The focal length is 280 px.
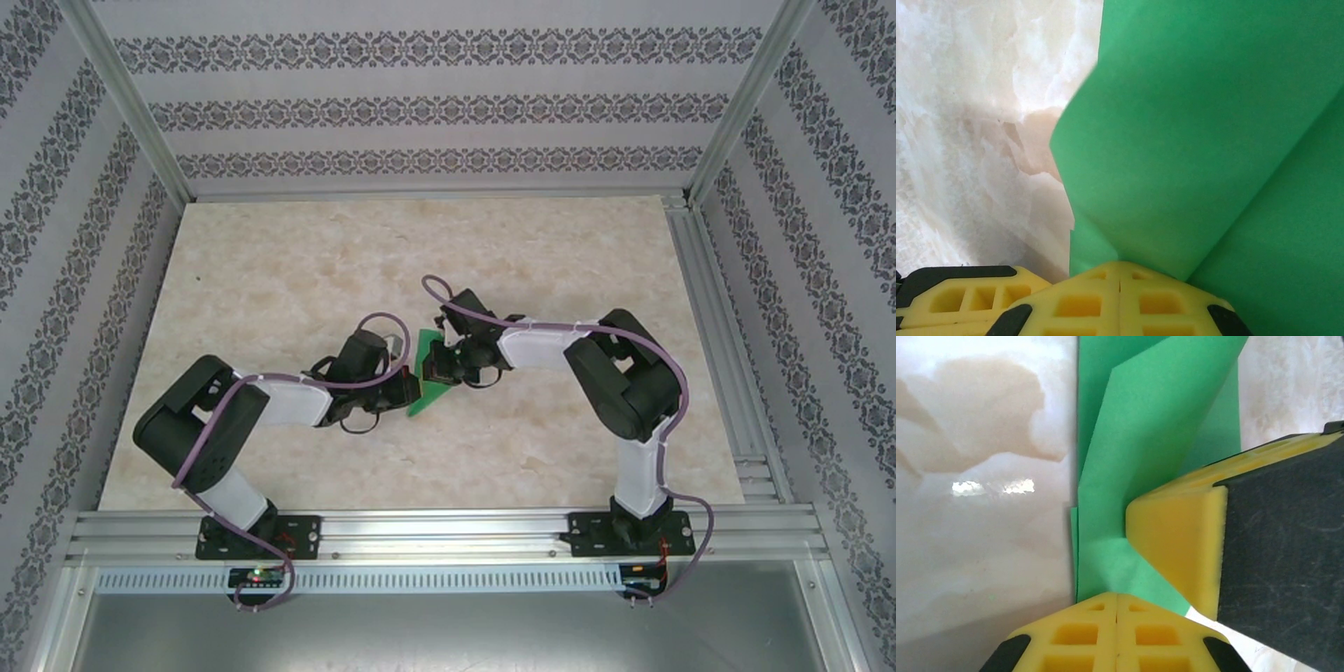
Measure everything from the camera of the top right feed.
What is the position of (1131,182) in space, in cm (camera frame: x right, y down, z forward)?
(0.3, 0.4, 8.0)

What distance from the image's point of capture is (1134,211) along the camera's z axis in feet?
0.27

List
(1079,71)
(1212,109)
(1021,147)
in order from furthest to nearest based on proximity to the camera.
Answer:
(1021,147) > (1079,71) > (1212,109)

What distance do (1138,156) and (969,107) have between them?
9.6 cm

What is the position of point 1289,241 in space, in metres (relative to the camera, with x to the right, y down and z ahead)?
(0.038, 0.016, 0.062)

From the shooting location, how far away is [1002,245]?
0.472ft

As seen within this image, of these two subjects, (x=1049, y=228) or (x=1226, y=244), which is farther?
(x=1049, y=228)

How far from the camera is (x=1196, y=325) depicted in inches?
2.22

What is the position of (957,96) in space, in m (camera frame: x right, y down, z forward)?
(-0.079, -0.036, 0.132)

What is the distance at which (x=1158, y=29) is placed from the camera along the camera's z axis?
0.06 metres

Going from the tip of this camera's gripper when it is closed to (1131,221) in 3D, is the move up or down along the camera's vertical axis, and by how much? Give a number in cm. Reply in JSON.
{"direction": "up", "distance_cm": 2.0}

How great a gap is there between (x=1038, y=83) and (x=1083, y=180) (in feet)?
0.13

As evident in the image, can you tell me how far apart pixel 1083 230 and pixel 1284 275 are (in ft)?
0.21

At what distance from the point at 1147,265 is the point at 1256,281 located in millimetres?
31

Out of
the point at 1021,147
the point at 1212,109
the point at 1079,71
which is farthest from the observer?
the point at 1021,147

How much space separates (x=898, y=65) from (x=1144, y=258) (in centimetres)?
18.8

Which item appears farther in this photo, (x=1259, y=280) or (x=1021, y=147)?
(x=1021, y=147)

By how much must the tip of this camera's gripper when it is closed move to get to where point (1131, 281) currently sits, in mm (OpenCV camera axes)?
(2, -5, -19)

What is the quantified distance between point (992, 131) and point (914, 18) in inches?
3.14

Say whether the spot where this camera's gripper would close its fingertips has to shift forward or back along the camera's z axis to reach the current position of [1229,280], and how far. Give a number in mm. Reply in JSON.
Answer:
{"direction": "back", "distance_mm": 22}

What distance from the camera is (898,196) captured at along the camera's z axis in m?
0.24

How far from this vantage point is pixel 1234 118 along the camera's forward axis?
61 millimetres

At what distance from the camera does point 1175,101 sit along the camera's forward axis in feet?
0.22

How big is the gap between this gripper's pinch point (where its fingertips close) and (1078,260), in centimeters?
2.1

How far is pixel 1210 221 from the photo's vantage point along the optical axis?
7.0 cm

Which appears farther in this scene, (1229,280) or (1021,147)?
(1021,147)

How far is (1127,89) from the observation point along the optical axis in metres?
0.07
